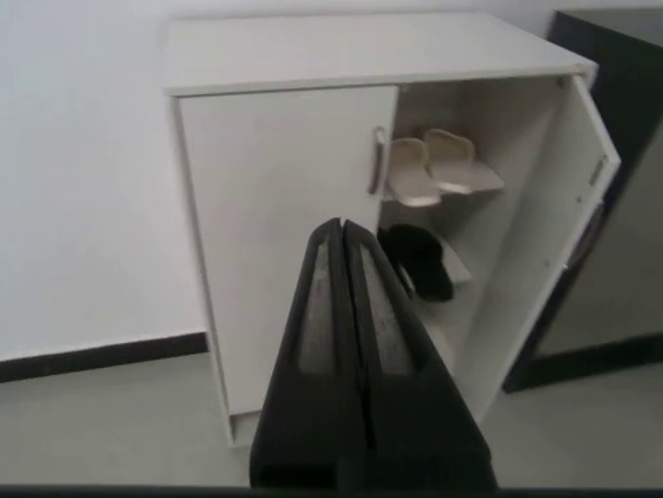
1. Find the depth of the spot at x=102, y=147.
The spot at x=102, y=147 sits about 72.1 centimetres away.
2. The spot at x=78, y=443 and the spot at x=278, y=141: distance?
That's roughly 81.2 centimetres.
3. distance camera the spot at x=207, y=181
49.7 centimetres or so.
